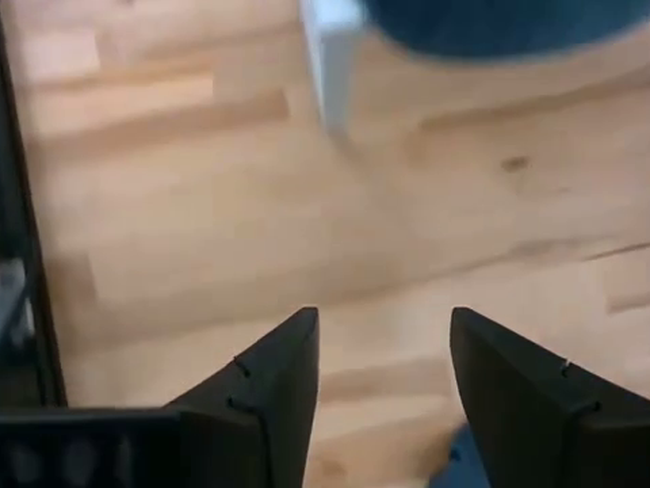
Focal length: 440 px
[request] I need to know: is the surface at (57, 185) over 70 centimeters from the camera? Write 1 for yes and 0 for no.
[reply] 0
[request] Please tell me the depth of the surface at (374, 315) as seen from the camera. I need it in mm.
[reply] 338
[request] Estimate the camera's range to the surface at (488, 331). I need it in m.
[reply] 0.088
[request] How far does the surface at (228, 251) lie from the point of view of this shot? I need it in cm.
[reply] 34.1
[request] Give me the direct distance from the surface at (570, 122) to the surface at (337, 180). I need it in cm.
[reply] 19.7
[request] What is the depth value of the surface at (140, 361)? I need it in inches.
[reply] 13.3
